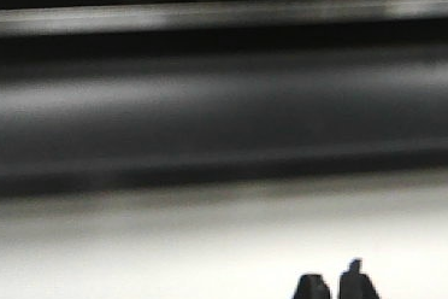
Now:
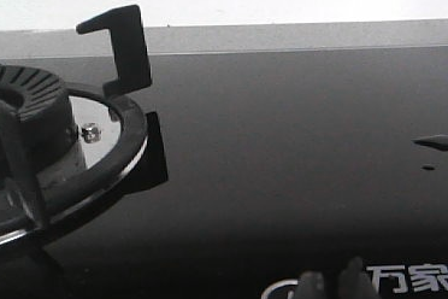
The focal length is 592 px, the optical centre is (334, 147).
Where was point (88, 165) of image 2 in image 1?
out of view
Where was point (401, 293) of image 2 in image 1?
out of view
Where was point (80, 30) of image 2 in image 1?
out of view
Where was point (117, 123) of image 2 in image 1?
out of view
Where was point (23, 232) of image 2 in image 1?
out of view
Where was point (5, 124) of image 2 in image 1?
out of view
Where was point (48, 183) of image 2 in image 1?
out of view
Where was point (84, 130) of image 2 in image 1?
out of view
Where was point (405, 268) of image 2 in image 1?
out of view
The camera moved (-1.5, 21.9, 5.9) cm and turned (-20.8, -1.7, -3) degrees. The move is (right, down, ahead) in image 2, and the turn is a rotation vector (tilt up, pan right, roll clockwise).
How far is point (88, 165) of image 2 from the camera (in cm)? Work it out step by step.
Same point in image 1: out of view, so can't triangulate
Estimated depth ≈ 29.2 cm
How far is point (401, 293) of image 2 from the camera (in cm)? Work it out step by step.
Same point in image 1: out of view, so can't triangulate
Estimated depth ≈ 22.0 cm
